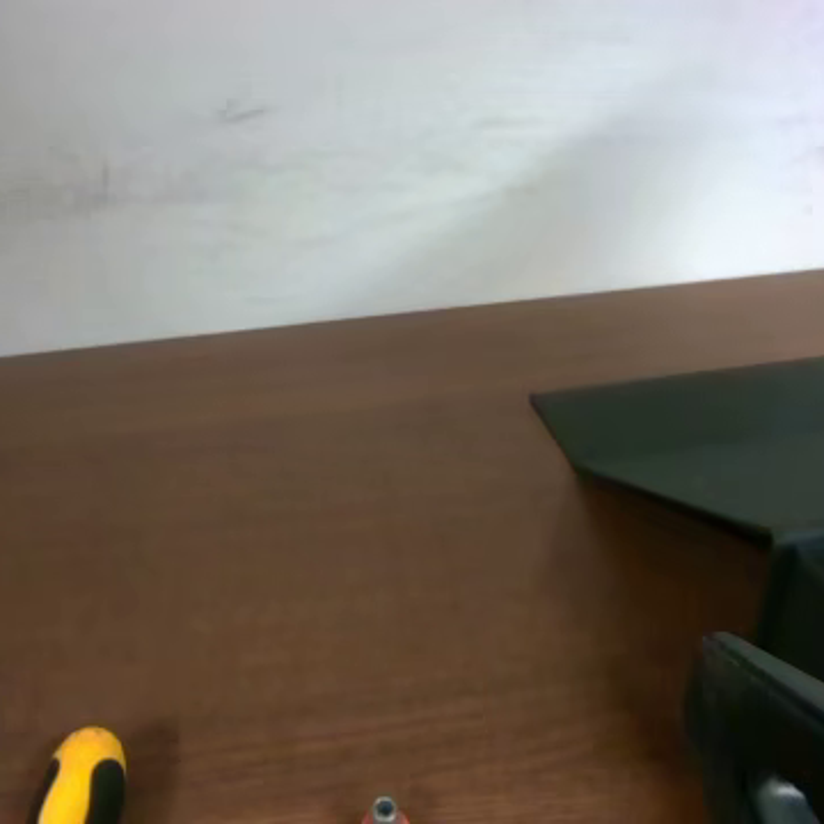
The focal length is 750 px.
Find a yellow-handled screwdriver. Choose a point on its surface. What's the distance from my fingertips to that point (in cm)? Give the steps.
Where the fingertips would meet: at (331, 677), depth ≈ 9.5 cm
Yellow-handled screwdriver: at (85, 781), depth ≈ 23.9 cm
Forward = object depth - fingertip depth = 23.9 - 9.5 = 14.4 cm
Right of the fingertips ≈ -8.1 cm
Down from the fingertips ≈ 8.5 cm
Distance = √(forward² + right² + down²) = √(14.4² + (-8.1)² + 8.5²) = 18.6 cm
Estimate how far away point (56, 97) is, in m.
0.54
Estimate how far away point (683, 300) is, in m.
0.61
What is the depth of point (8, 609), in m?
0.36
